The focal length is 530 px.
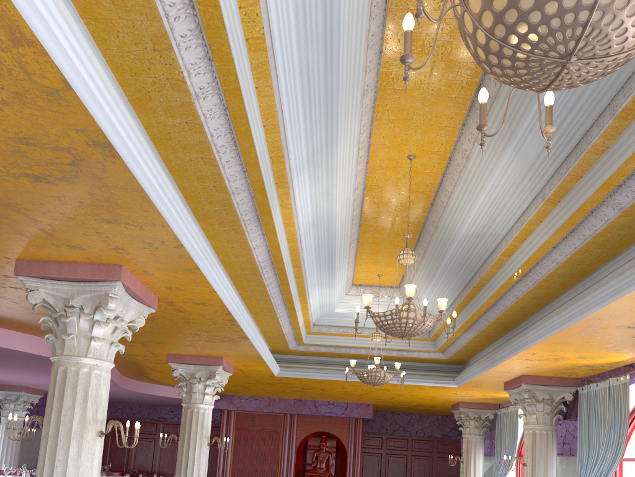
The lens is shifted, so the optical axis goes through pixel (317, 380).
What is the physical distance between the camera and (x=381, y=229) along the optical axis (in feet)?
25.9

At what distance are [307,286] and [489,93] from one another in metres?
4.41

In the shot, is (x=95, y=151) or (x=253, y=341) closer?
(x=95, y=151)

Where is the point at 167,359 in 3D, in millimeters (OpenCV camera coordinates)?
(-2765, -398, 9805)

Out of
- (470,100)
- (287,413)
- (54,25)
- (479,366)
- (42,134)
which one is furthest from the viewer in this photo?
(287,413)

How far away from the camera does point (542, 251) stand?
572 centimetres

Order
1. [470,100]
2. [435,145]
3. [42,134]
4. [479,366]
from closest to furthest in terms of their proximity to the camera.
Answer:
1. [42,134]
2. [470,100]
3. [435,145]
4. [479,366]

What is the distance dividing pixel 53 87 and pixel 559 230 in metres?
4.49

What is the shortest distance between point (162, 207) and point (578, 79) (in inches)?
113

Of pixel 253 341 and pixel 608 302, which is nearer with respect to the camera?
pixel 608 302

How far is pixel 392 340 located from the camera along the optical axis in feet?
36.8

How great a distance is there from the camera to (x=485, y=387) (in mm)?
11405

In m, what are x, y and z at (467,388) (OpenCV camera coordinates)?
(3.33, 0.15, 11.76)

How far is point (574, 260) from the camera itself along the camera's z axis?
567cm

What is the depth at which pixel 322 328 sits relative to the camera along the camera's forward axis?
438 inches

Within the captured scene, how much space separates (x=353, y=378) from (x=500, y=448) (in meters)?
4.68

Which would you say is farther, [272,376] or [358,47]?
[272,376]

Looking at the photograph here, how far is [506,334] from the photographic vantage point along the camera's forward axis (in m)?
9.00

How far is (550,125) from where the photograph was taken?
2.20 meters

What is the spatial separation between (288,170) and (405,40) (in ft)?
10.5

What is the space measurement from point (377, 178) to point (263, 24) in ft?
11.3

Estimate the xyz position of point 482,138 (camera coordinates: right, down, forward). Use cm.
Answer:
(69, -101, 221)

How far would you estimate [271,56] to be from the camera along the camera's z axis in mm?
3543
